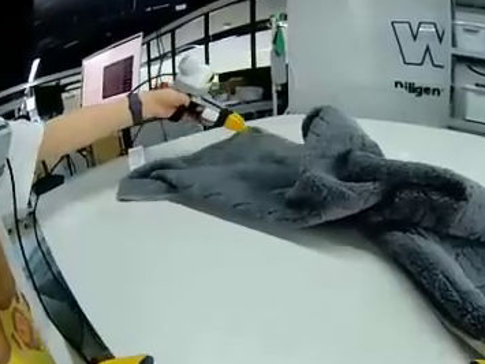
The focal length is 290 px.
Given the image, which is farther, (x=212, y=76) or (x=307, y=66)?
(x=307, y=66)

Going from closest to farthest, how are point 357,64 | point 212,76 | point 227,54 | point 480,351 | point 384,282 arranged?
point 480,351
point 384,282
point 212,76
point 357,64
point 227,54

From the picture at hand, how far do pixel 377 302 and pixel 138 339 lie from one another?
0.176m

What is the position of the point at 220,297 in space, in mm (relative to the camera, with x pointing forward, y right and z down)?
(210, -20, 88)

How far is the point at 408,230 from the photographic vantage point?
215mm

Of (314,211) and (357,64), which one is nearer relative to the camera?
(314,211)

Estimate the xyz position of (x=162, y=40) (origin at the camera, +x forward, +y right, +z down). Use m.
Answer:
(5.200, -1.728, -2.853)

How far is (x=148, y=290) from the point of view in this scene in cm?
23.0

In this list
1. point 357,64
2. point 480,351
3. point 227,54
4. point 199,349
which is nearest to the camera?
point 480,351

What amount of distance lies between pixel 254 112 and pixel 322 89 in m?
0.714

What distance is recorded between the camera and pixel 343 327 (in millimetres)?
160

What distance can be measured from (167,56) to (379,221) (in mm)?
5814

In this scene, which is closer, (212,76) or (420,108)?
(212,76)

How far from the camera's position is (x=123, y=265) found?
0.896 feet

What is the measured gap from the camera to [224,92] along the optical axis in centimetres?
322.3

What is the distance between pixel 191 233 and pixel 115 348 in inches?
6.45

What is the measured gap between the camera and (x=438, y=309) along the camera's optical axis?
150 mm

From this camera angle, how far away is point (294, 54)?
286.1 centimetres

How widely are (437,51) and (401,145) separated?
7.072 feet

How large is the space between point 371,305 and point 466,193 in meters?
0.119

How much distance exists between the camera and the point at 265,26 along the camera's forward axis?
3.662 metres

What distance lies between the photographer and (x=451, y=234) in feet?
0.663

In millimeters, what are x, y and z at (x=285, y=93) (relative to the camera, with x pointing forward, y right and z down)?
(2840, 396, -908)
